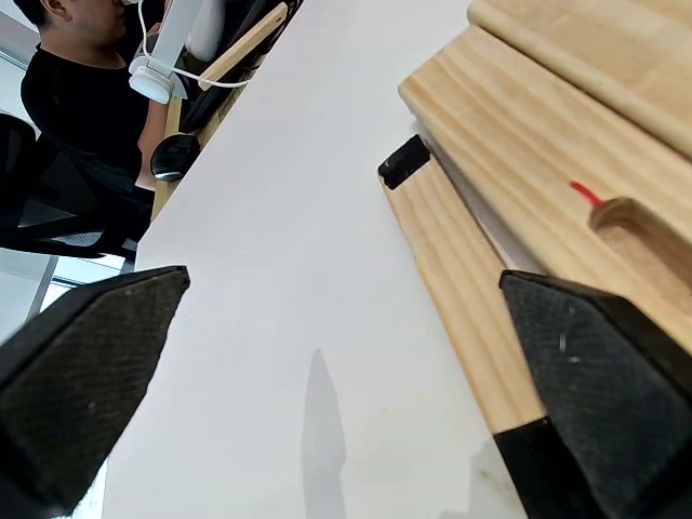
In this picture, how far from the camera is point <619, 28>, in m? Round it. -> approximately 0.09 m
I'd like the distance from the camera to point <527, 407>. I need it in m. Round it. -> approximately 0.09 m
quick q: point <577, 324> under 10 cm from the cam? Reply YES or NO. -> YES
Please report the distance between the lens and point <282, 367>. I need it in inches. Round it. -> approximately 7 in
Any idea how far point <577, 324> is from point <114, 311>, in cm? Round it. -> approximately 9 cm
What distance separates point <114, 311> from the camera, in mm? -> approximately 65 mm
